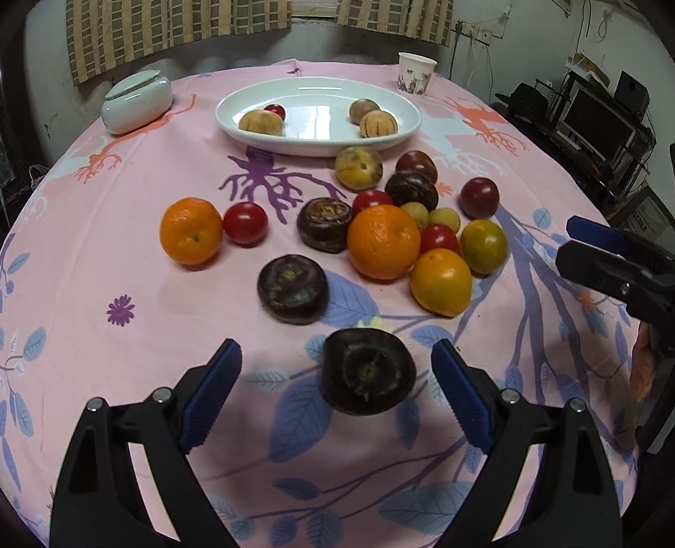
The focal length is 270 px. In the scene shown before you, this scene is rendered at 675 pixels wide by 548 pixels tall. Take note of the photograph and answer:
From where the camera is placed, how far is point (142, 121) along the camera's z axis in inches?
11.33

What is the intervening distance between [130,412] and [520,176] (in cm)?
42.0

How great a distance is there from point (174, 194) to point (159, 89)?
10.97 inches

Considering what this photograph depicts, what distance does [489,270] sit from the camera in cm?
17.1

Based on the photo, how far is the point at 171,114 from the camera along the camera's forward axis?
312 mm

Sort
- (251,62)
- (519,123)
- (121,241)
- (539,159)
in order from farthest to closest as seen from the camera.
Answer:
1. (519,123)
2. (251,62)
3. (539,159)
4. (121,241)

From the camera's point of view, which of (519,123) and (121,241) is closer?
(121,241)

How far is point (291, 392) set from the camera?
129 mm

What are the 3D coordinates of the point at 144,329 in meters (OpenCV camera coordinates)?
(-0.124, 0.037, 0.136)

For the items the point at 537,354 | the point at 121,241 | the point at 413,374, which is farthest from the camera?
the point at 121,241

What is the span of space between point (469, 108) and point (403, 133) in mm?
318

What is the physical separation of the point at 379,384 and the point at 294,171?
196 mm

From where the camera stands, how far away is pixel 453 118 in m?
0.354

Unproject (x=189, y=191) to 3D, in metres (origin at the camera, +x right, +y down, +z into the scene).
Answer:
(-0.134, -0.075, 0.206)

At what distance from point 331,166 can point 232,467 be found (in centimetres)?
24.8

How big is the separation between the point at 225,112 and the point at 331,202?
214mm

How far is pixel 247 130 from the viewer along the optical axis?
0.219 metres

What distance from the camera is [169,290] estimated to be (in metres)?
0.155

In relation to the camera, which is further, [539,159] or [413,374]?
[539,159]

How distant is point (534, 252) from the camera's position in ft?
0.679

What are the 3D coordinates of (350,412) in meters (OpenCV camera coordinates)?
(0.007, 0.068, 0.118)

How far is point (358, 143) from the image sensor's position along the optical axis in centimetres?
21.2

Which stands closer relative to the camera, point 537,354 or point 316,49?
point 537,354
